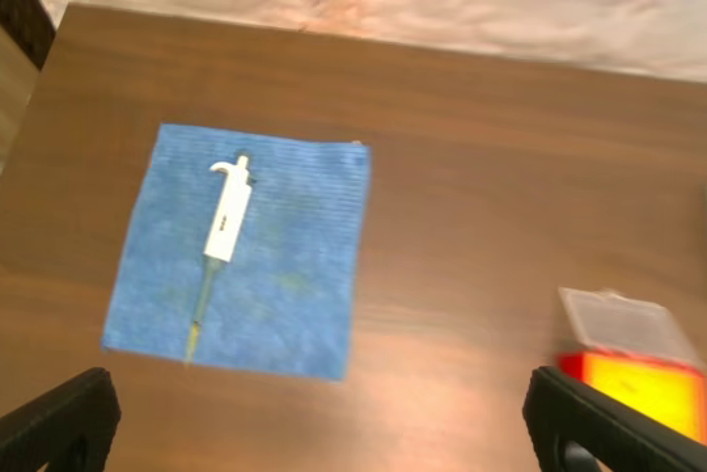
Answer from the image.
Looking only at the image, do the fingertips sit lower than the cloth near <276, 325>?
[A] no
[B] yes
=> B
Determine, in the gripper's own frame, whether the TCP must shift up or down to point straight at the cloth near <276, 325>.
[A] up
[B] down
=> B
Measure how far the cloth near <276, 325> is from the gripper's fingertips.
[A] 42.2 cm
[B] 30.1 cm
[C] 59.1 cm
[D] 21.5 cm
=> A
